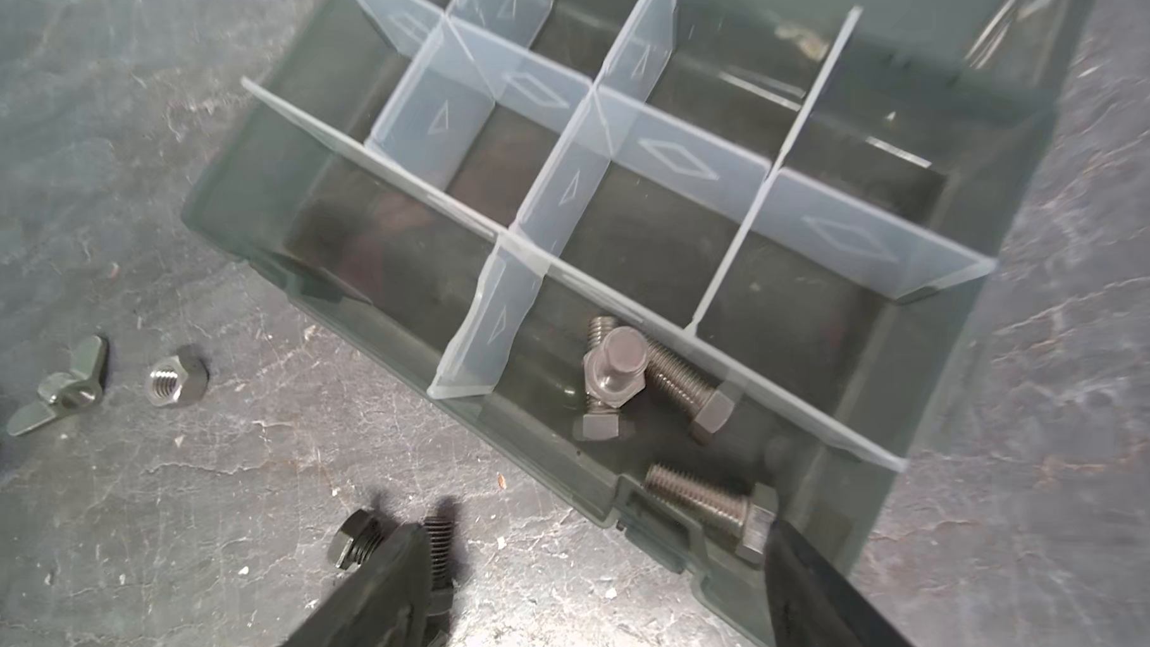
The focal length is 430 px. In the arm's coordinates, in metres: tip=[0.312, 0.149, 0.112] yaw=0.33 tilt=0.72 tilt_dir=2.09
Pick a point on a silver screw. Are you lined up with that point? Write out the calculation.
Silver screw: at (744, 515)
Spot straight below the gripper: (618, 505)
Error right in the image ~ 0.045 m
Error up in the image ~ -0.007 m
Image right, in the arm's axes = (cos(yaw), sin(yaw)) = (cos(0.33), sin(0.33)) = (0.946, 0.324)
Image up, in the arm's axes = (-sin(yaw), cos(yaw)) = (-0.324, 0.946)
Move = error right * image right + error up * image up = 0.045 * (0.946, 0.324) + (-0.007) * (-0.324, 0.946) = (0.045, 0.008) m
New position = tip + move = (0.312, 0.149) + (0.045, 0.008) = (0.357, 0.157) m
Length of the move = sqrt(0.045**2 + 0.008**2) = 0.046 m
Lined up (within 0.02 m)? 0.046 >= 0.02, so no
